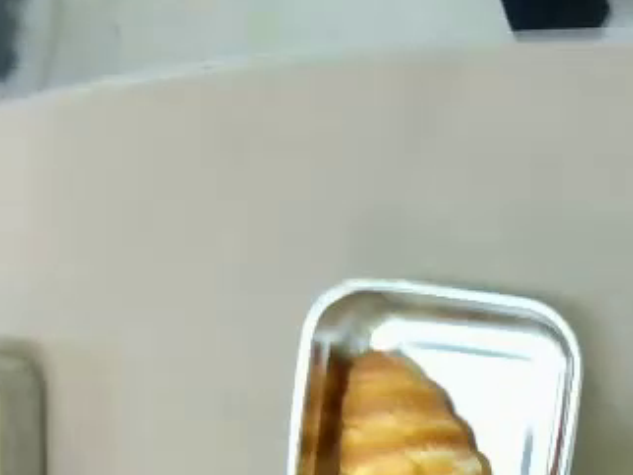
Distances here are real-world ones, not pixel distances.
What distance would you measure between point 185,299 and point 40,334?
131mm

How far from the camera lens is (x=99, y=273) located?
458mm

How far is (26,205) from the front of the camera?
0.50m

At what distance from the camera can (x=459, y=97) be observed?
1.210 feet

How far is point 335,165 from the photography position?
394mm

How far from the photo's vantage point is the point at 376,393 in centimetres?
33.4

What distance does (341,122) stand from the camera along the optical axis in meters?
0.40

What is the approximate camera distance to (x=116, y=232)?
456 mm

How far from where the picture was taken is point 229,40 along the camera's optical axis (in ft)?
5.04

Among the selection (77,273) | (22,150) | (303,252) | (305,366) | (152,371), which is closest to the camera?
(305,366)

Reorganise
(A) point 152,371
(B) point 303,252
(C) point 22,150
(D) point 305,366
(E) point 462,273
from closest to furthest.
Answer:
(D) point 305,366 < (E) point 462,273 < (B) point 303,252 < (A) point 152,371 < (C) point 22,150

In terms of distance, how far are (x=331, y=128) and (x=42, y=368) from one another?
26.0 cm

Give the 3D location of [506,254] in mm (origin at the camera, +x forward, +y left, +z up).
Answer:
(347, -94, -8)

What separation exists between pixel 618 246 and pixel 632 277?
1.7 centimetres

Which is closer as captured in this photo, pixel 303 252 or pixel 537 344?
pixel 537 344

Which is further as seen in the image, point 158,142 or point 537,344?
point 158,142

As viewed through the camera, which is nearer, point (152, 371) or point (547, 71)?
point (547, 71)

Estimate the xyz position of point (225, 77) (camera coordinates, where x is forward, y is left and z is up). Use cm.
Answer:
(43.6, 5.8, 9.9)

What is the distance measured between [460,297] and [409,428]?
6.7cm

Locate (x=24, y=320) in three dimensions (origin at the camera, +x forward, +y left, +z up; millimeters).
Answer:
(485, 212, -55)

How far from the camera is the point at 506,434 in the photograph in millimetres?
333

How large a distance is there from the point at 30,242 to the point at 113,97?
119 mm

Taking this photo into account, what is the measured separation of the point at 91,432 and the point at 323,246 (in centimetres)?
20.4
